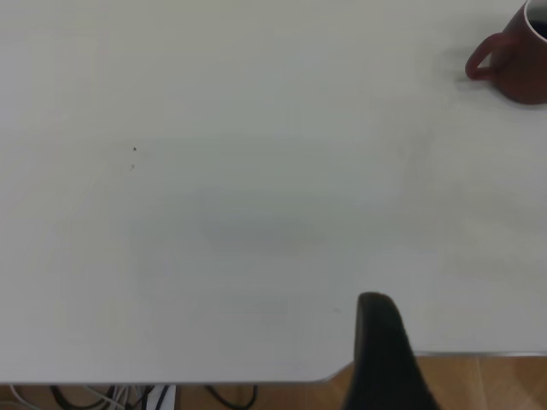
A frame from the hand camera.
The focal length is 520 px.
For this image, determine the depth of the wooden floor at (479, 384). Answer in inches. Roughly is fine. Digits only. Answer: 54
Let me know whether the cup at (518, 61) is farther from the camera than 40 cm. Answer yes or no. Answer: yes
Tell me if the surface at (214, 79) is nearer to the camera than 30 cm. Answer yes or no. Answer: no
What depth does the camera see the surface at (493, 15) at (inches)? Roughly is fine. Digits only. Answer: 25
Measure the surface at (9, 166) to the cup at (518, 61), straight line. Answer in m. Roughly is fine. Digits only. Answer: 0.52
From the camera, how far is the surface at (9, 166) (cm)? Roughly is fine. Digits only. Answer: 54
